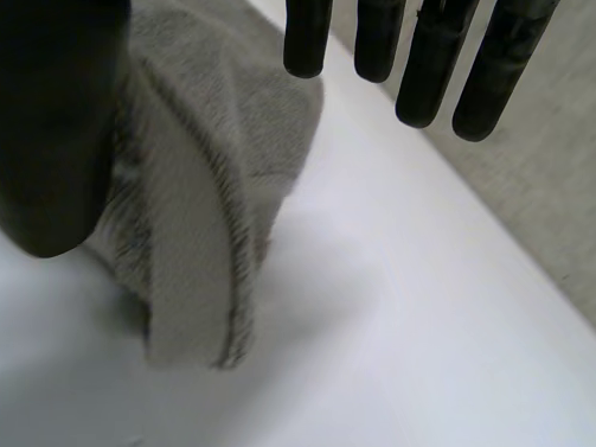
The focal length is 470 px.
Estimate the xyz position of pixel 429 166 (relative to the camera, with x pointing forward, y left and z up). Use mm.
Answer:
(563, -159, 69)

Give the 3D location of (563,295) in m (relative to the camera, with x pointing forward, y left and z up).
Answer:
(0.568, -0.323, -0.088)

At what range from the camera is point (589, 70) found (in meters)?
0.522

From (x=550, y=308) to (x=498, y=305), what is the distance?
128 mm

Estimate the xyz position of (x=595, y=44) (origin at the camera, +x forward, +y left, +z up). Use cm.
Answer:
(51.5, -33.8, 20.3)

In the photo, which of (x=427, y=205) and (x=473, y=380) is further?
(x=427, y=205)

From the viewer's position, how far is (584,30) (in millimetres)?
519

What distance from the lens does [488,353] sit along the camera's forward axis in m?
0.359

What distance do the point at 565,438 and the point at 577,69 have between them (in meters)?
0.402

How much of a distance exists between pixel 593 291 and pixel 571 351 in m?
0.127

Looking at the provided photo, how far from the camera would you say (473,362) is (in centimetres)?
34.0

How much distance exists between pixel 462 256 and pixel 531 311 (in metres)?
0.096

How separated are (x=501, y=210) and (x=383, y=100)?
212 millimetres

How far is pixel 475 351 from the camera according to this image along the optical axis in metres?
0.350

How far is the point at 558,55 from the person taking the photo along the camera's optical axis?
537 millimetres

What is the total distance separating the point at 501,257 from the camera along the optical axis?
515 millimetres

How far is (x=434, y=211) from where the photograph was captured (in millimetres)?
478

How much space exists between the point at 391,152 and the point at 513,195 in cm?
19.2

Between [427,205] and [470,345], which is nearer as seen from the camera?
[470,345]

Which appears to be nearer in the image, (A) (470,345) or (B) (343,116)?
(A) (470,345)

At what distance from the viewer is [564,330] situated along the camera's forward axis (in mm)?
491
